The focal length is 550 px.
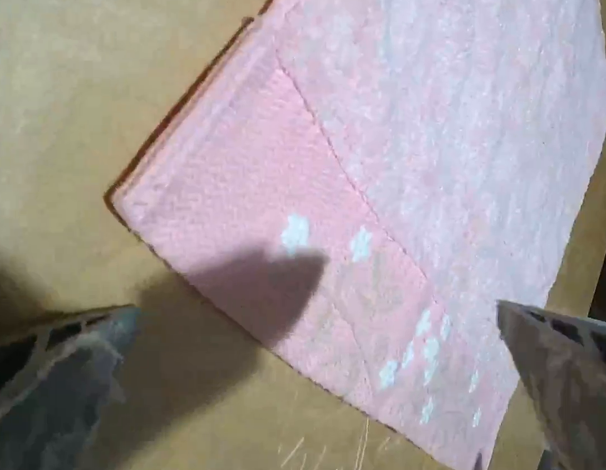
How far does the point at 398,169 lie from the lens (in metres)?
0.192

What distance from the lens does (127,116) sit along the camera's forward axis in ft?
0.363

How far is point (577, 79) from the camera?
35.0 centimetres

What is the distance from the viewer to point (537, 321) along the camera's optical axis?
3.99 inches

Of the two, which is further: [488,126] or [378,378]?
[488,126]

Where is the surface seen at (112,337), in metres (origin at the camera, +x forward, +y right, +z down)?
(0.111, -0.038, 0.021)

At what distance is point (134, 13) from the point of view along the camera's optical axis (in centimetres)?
10.6

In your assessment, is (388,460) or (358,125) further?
(388,460)

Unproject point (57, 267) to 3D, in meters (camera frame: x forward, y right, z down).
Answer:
(0.107, -0.049, 0.007)

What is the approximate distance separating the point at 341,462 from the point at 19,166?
0.548ft

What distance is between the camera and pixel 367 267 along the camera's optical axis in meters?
0.192

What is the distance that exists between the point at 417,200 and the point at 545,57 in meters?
0.154

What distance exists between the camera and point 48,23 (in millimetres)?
93

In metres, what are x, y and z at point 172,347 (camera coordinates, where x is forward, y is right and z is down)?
(0.135, -0.032, 0.028)

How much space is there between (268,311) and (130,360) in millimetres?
43

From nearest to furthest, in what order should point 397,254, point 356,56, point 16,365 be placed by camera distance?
1. point 16,365
2. point 356,56
3. point 397,254

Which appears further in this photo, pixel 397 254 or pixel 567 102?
pixel 567 102

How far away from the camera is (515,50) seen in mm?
254

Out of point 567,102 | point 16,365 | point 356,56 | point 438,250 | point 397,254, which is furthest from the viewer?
point 567,102

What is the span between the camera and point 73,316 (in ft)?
0.353

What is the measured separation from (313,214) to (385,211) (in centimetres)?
4.0

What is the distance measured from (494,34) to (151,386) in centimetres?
20.2

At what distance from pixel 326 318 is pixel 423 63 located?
0.097m
